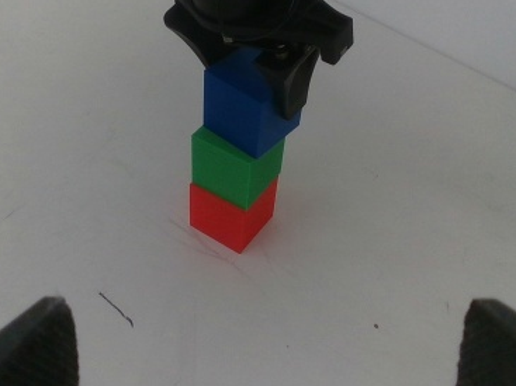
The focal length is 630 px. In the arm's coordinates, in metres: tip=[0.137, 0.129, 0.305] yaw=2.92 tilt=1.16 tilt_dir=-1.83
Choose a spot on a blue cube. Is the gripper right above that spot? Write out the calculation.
Blue cube: at (243, 107)
Spot straight below the gripper: below the picture
Gap right in the picture ≈ 0.008 m
Gap up in the picture ≈ 0.258 m
Picture right, in the arm's axes = (cos(yaw), sin(yaw)) = (cos(2.92), sin(2.92)) = (-0.976, 0.220)
Picture up, in the arm's axes = (-sin(yaw), cos(yaw)) = (-0.220, -0.976)
Move = gap right · picture right + gap up · picture up = 0.008 · (-0.976, 0.220) + 0.258 · (-0.220, -0.976) = (-0.065, -0.250) m
Target = tip + move = (0.137, 0.129) + (-0.065, -0.250) = (0.072, -0.121) m
Length of the move = √((-0.065)² + (-0.250)²) = 0.258 m
Lined up (within 0.02 m)? 0.258 ≥ 0.02, so no
